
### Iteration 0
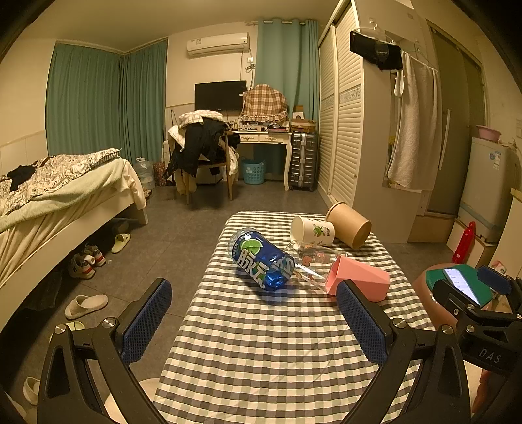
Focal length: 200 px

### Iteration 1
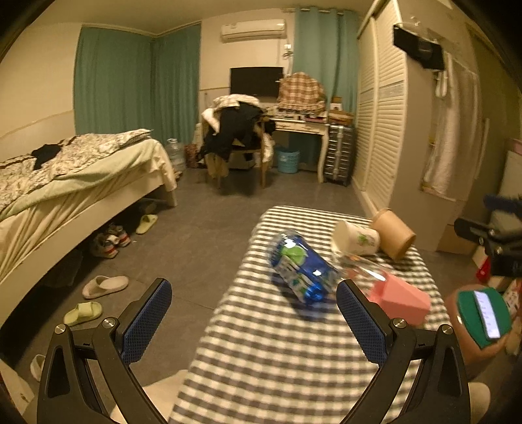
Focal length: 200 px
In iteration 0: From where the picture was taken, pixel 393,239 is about 52.9 in away.
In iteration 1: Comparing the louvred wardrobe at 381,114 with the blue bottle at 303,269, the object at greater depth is the louvred wardrobe.
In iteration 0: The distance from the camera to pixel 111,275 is 39.2 in.
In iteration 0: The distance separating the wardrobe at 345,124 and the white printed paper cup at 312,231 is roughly 60.5 in.
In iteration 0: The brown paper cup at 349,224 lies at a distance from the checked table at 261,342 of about 11.9 in.
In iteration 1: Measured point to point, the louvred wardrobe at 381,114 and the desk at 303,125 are 36.7 in apart.
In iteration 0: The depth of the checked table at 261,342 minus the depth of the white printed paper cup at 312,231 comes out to -6.6 in.
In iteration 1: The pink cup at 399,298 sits 7.9 in from the camera.
